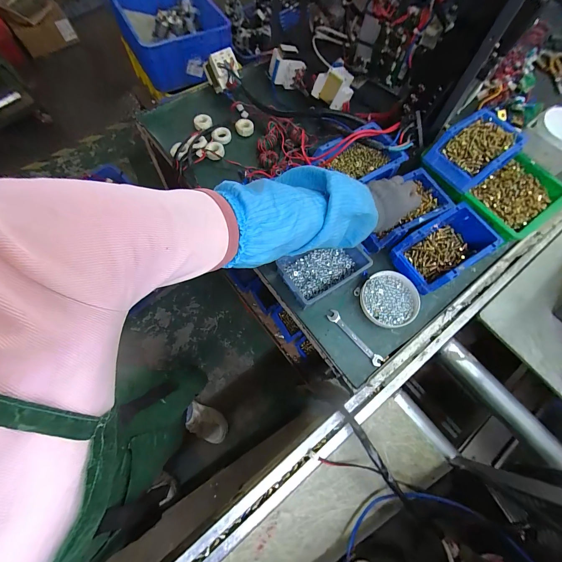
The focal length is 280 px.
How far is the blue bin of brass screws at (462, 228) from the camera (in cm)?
52.5
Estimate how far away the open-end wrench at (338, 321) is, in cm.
49.1
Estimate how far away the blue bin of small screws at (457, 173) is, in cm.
55.4
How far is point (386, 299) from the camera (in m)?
0.501
